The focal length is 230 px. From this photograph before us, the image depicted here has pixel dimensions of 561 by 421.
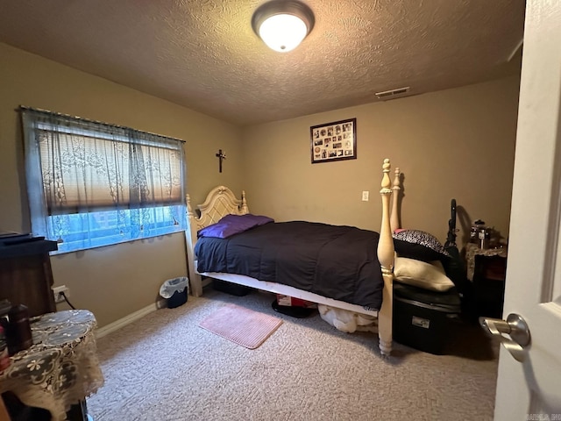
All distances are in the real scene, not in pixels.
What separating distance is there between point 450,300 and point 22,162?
3.29 m

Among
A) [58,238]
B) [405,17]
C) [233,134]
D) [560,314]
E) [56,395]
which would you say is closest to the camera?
[560,314]

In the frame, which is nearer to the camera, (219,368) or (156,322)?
(219,368)

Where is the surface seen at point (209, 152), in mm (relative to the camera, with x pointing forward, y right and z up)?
(3250, -996, 823)

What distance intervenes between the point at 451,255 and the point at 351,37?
85.1 inches

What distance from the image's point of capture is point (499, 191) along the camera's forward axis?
7.96 feet

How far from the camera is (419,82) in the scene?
2.37 metres

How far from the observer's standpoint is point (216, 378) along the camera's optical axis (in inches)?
63.2

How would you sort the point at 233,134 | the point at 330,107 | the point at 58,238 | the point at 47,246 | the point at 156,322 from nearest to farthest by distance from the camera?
the point at 47,246, the point at 58,238, the point at 156,322, the point at 330,107, the point at 233,134

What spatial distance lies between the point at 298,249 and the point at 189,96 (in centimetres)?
203

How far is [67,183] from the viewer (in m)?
1.87

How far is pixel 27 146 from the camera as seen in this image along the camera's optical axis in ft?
5.47

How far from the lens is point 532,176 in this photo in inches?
19.7

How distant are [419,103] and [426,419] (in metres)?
2.91

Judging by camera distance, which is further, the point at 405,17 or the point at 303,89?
the point at 303,89

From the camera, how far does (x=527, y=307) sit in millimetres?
507

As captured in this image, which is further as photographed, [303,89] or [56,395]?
[303,89]

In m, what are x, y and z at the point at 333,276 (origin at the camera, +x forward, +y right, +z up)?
(1.86, 0.43, -0.53)

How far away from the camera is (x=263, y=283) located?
2256mm

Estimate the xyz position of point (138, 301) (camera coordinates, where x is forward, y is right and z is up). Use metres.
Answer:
(2.38, -1.48, -0.94)

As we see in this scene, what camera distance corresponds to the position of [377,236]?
8.50ft

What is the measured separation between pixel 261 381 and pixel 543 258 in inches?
65.7

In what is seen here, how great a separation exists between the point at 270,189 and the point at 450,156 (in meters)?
2.43
